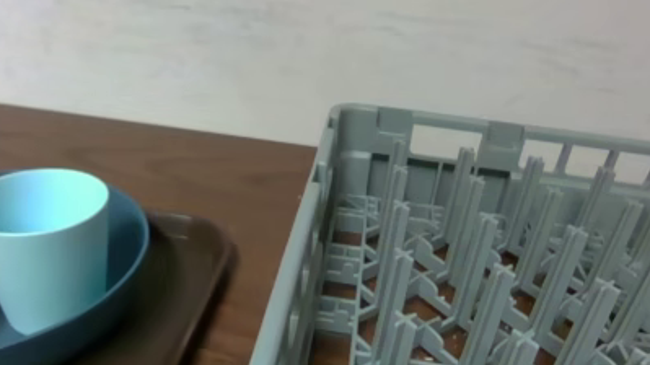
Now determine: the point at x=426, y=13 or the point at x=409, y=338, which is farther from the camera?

the point at x=426, y=13

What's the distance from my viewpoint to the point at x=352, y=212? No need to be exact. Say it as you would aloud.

four hundred sixty-five millimetres

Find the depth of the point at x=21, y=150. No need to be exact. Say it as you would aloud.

five hundred forty-six millimetres

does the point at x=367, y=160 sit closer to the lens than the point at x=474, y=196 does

no

